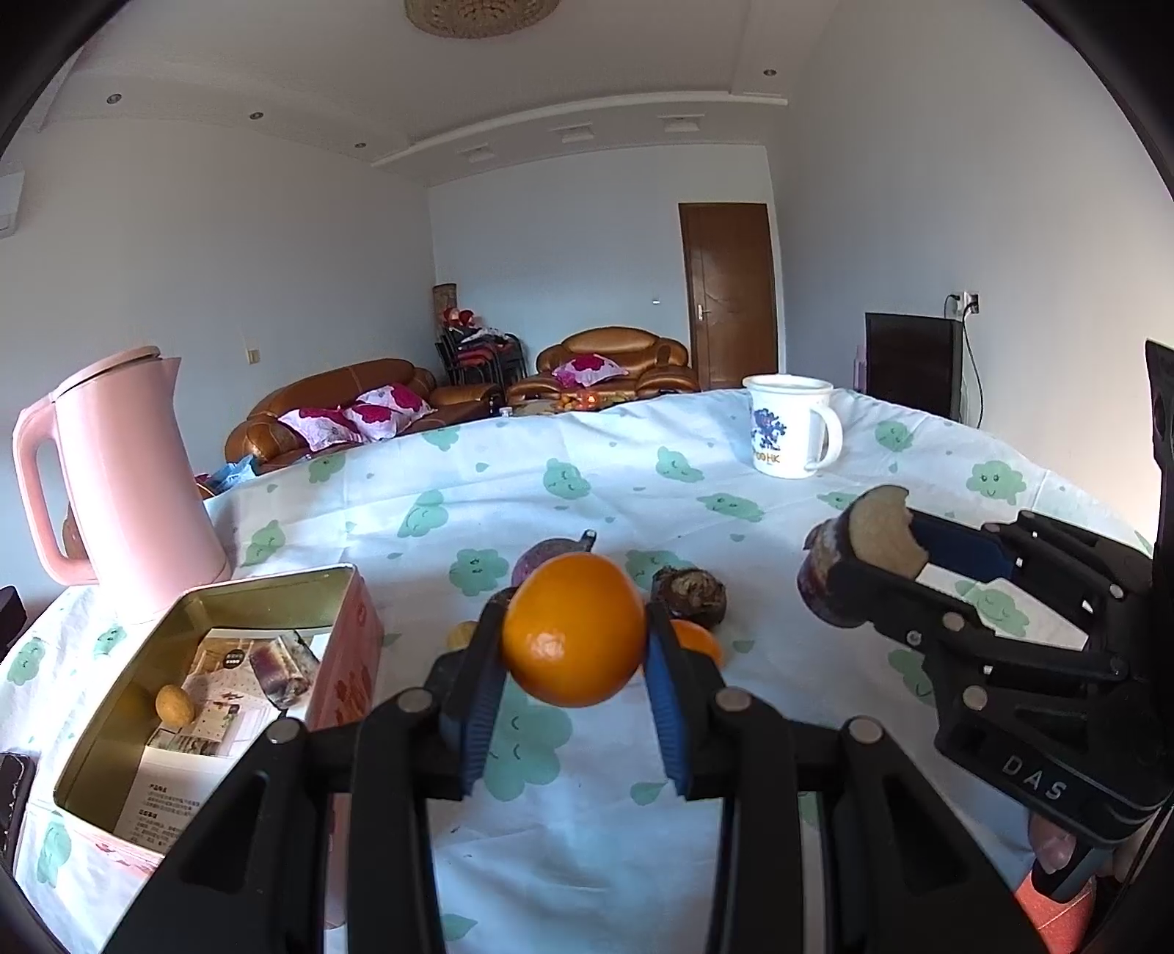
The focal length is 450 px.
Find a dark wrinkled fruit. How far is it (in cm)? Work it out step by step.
Location: (690, 595)
Edges: (652, 581), (727, 607)
Apparent size = sqrt((727 - 652)^2 + (607 - 581)^2) = 79 px
True size ≈ 4.4 cm
Distance from the camera = focal length * true size / apparent size = 450 * 4.4 / 79 = 25.1 cm
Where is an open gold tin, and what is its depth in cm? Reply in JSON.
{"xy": [219, 630], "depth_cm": 23.6}
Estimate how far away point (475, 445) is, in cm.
46.6
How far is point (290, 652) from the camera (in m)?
0.184
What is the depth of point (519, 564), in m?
0.245
